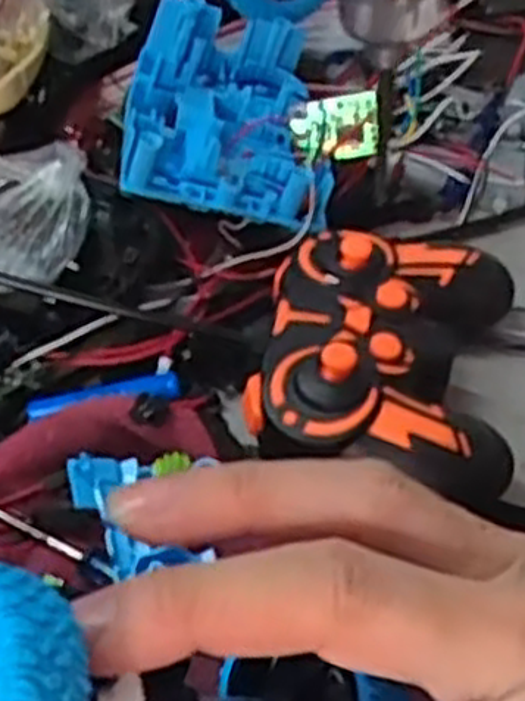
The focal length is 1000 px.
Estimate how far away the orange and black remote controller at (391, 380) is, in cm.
31.0
